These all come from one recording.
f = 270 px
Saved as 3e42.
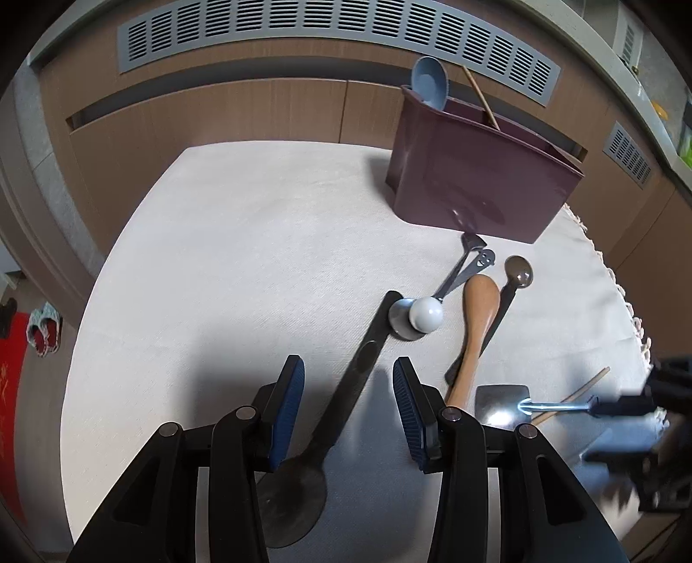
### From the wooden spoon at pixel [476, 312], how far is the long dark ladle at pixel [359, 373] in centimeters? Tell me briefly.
Roughly 9.0 cm in a straight line.

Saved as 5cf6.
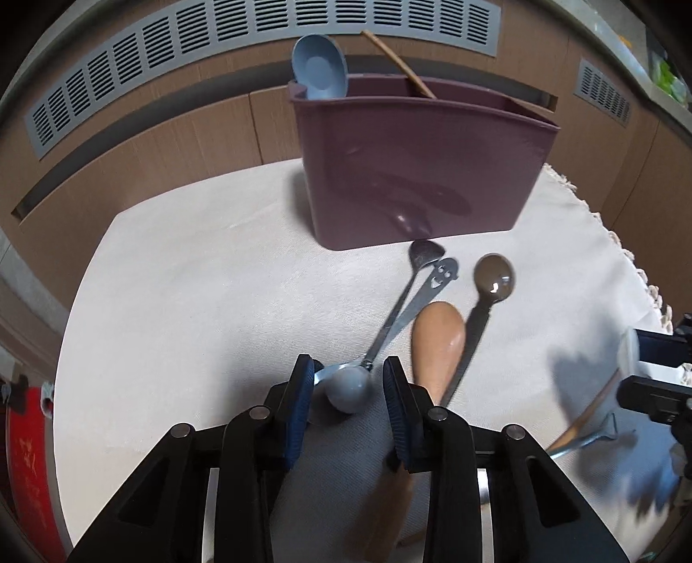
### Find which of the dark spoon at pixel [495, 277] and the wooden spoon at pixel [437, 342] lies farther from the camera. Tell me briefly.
The dark spoon is further.

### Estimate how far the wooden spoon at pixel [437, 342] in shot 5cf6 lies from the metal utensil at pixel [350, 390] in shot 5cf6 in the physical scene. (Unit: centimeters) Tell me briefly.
It's about 5.0 cm.

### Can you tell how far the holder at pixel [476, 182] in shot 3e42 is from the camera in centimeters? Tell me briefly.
It's 18.5 cm away.

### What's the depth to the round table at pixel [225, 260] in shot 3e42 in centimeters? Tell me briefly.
About 17.2 cm.

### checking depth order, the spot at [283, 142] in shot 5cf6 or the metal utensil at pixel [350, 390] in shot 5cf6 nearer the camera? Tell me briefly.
The metal utensil at pixel [350, 390] in shot 5cf6, by the look of it.

